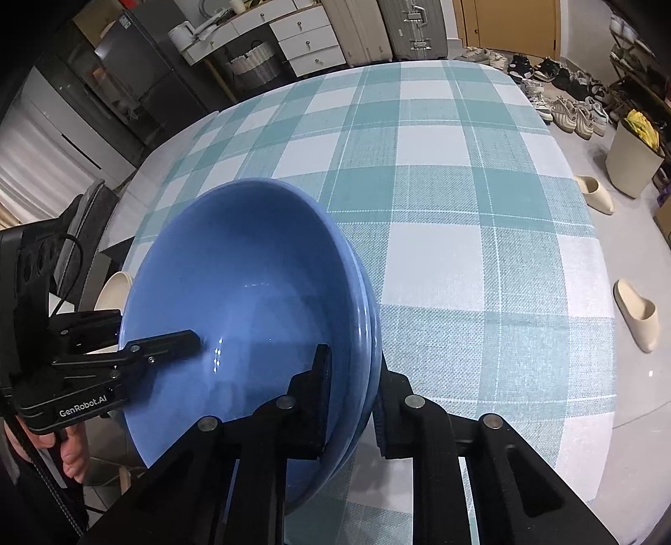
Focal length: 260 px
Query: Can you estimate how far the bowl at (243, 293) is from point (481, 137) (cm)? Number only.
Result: 28.7
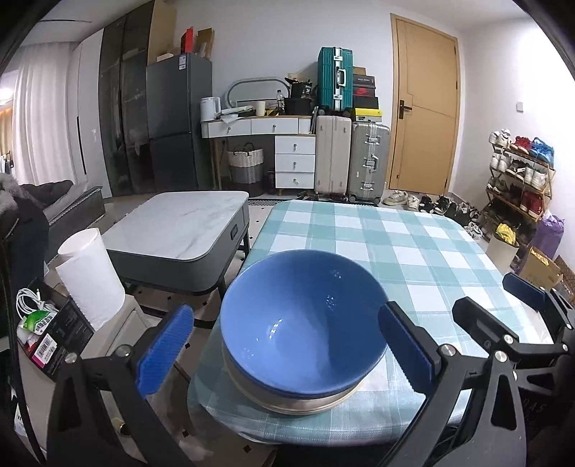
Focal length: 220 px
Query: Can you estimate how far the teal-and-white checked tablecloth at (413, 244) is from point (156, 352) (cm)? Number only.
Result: 60.2
